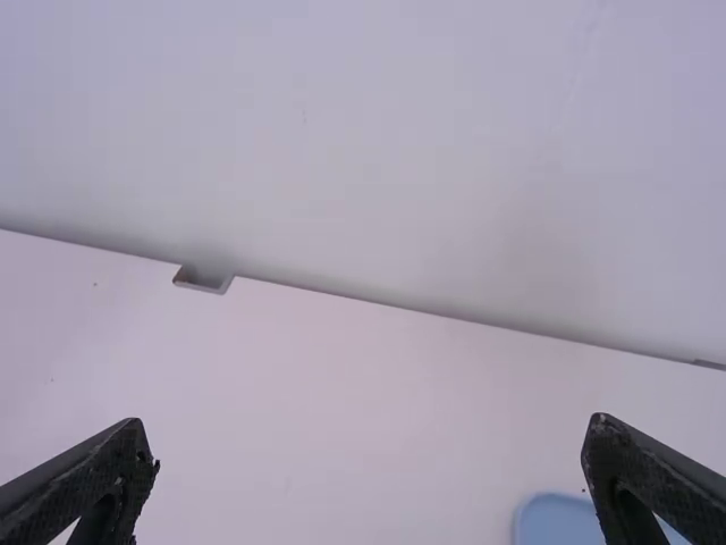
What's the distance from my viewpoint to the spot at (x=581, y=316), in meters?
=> I'd say 0.484 m.
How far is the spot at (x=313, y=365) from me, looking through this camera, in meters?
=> Its depth is about 0.441 m.
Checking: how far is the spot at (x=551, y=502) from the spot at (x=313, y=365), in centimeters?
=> The distance is about 24.0 cm.
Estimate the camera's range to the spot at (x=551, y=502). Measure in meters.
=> Somewhere near 0.363 m.
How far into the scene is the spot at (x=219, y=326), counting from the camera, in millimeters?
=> 465 mm or so.
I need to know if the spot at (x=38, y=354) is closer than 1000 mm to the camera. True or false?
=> true
